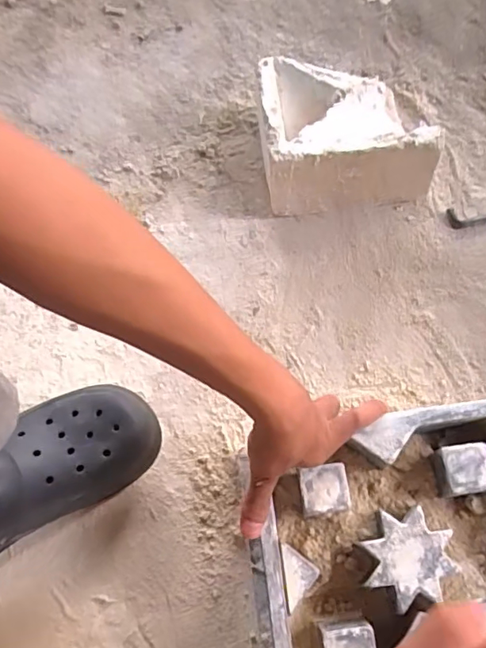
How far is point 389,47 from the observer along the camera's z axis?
0.795 metres

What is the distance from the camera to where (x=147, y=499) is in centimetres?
55.6

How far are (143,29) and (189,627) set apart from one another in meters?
0.814

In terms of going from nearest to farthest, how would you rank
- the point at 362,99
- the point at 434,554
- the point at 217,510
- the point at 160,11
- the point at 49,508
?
the point at 434,554 → the point at 49,508 → the point at 217,510 → the point at 362,99 → the point at 160,11

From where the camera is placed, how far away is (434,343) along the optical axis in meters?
0.605

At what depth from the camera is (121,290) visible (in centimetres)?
26.0

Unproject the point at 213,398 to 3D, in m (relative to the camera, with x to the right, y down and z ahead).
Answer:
(-0.032, 0.085, 0.597)

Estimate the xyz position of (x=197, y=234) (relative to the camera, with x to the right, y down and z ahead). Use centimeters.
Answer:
(-5.7, -11.1, 67.9)

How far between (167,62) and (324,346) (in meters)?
0.502

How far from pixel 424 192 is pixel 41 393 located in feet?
1.712

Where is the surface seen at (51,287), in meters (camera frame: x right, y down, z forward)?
(-0.089, -0.017, 0.254)

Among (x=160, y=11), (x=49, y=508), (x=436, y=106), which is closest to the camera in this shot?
(x=49, y=508)

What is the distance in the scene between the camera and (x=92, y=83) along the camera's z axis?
0.795 m

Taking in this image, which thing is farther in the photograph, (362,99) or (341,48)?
(341,48)

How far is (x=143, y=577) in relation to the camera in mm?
527

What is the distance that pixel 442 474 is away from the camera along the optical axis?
0.444 m

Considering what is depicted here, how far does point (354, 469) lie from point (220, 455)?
0.165m

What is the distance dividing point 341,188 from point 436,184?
137 millimetres

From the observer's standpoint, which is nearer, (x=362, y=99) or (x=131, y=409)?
(x=131, y=409)

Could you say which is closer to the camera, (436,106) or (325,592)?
(325,592)

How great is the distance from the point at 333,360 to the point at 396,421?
0.170 m

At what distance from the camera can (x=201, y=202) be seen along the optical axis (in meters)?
0.705

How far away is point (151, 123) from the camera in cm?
76.4
